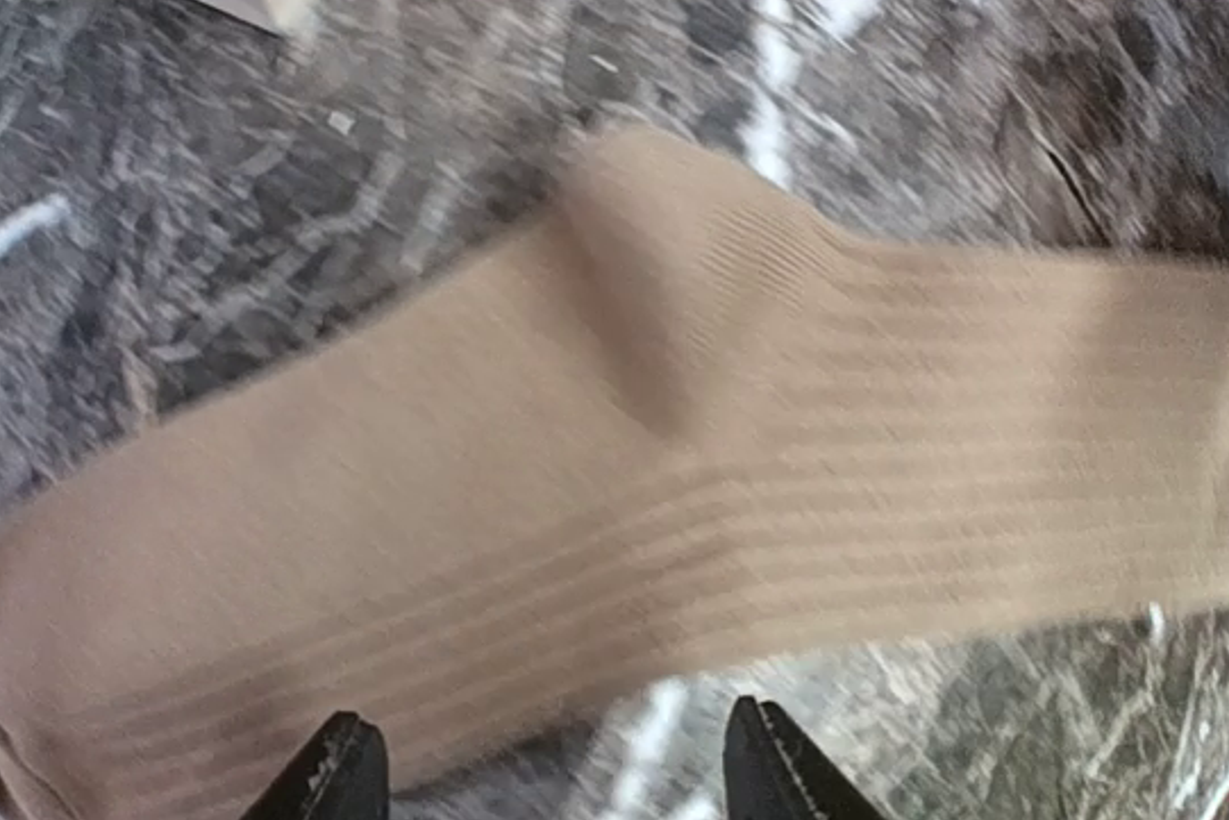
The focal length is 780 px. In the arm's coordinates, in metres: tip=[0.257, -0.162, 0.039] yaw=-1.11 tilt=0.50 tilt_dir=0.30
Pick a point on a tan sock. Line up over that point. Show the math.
Tan sock: at (691, 430)
Where the gripper would land: (543, 674)
Offset right in the picture: about 0.024 m
Offset up in the picture: about 0.040 m
Picture right, in the arm's axes = (cos(yaw), sin(yaw)) = (cos(-1.11), sin(-1.11)) = (0.445, -0.896)
Picture up, in the arm's axes = (-sin(yaw), cos(yaw)) = (0.896, 0.445)
Move = offset right * picture right + offset up * picture up = 0.024 * (0.445, -0.896) + 0.040 * (0.896, 0.445) = (0.047, -0.004) m
New position = tip + move = (0.257, -0.162) + (0.047, -0.004) = (0.304, -0.166) m
Distance to move = sqrt(0.047^2 + (-0.004)^2) = 0.047 m
Already lined up (within 0.02 m)? 0.047 >= 0.02, so no
